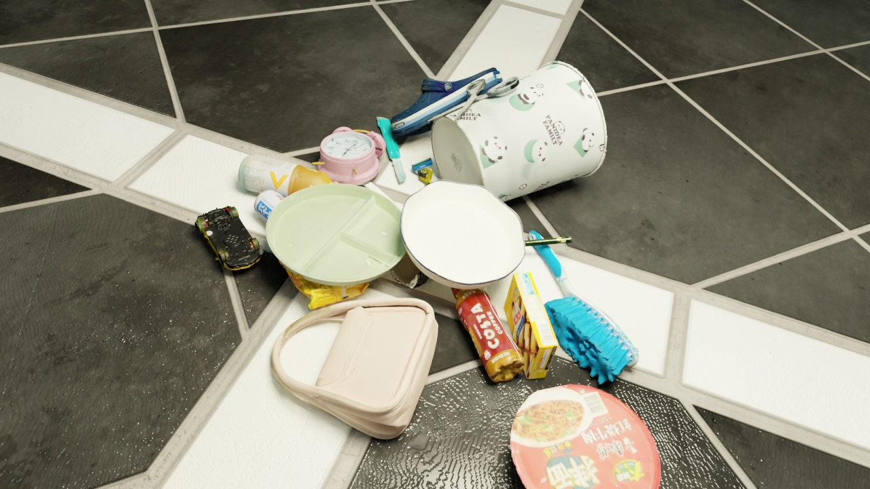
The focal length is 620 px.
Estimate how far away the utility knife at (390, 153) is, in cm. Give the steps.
Edge pixels: (380, 116), (402, 183)
Actual size parallel to the image plane ≈ 14.3 cm
Size in the image = sqrt((402 - 380)^2 + (183 - 116)^2) = 71 px
Depth = focal length * actual size / size in the image = 620 * 14.3 / 71 = 124.9 cm
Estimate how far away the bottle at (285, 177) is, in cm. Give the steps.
Edge pixels: (239, 170), (332, 182)
Actual size parallel to the image plane ≈ 17.1 cm
Size in the image = sqrt((332 - 239)^2 + (182 - 170)^2) = 94 px
Depth = focal length * actual size / size in the image = 620 * 17.1 / 94 = 112.8 cm
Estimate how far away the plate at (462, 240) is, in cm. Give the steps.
Edge pixels: (401, 234), (523, 234)
Actual size parallel to the image plane ≈ 19.5 cm
Size in the image = 523 - 401 = 122 px
Depth = focal length * actual size / size in the image = 620 * 19.5 / 122 = 99.1 cm
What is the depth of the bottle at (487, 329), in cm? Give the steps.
Edge pixels: (467, 290), (510, 380)
Actual size parallel to the image plane ≈ 15.3 cm
Size in the image = sqrt((510 - 467)^2 + (380 - 290)^2) = 100 px
Depth = focal length * actual size / size in the image = 620 * 15.3 / 100 = 94.9 cm
